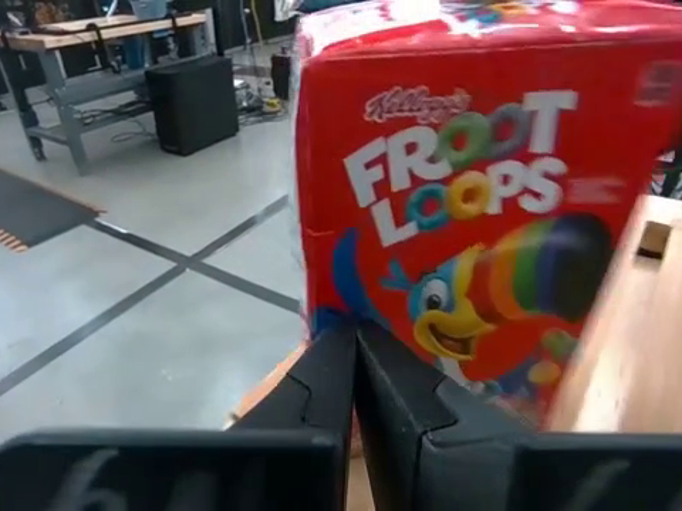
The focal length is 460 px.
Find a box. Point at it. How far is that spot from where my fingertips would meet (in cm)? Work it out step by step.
Where the fingertips would meet: at (356, 340), depth ≈ 11.0 cm
Box: at (492, 114), depth ≈ 8.6 cm
Ahead = object depth - fingertip depth = 8.6 - 11.0 = -2.4 cm
Right of the fingertips ≈ 2.3 cm
Down from the fingertips ≈ -4.6 cm
Distance = √(ahead² + right² + down²) = √((-2.4)² + 2.3² + (-4.6)²) = 5.7 cm
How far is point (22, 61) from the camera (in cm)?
295.6
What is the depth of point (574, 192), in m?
0.092
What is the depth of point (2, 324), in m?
1.627
